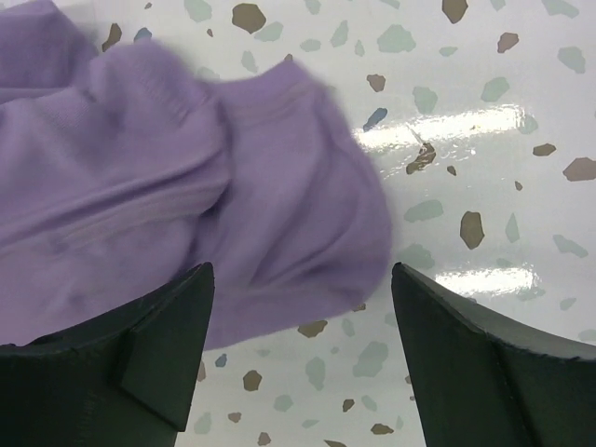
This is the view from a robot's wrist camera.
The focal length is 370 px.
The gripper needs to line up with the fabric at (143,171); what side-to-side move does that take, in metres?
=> Roughly 0.094 metres left.
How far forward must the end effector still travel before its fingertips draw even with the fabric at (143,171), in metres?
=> Close to 0.082 metres.
